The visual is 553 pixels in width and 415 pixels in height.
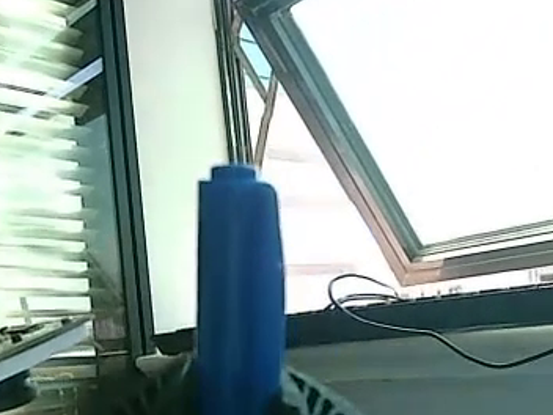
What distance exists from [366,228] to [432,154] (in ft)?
0.51

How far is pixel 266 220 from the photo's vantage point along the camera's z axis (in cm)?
11.3

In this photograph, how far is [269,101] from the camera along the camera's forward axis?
0.98 meters

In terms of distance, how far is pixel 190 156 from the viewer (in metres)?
0.87

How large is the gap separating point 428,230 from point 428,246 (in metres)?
0.03

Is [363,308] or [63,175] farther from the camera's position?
[63,175]

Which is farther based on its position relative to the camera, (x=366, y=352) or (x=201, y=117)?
(x=201, y=117)

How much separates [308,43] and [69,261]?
0.44 meters

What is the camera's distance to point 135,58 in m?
0.84

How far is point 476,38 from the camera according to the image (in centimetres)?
82.7

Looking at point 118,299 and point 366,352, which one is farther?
point 118,299

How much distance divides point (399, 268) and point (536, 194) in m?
0.23

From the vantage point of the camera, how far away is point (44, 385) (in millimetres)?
727

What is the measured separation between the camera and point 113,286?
79.5 centimetres

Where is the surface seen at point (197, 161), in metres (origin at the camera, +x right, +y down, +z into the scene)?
(-0.098, -0.057, 0.874)

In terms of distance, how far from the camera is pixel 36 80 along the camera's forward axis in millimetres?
789

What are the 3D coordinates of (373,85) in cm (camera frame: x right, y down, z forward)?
(12.9, -16.2, 95.3)

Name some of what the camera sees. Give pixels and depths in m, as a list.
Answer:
- pen (238,296): 0.113 m
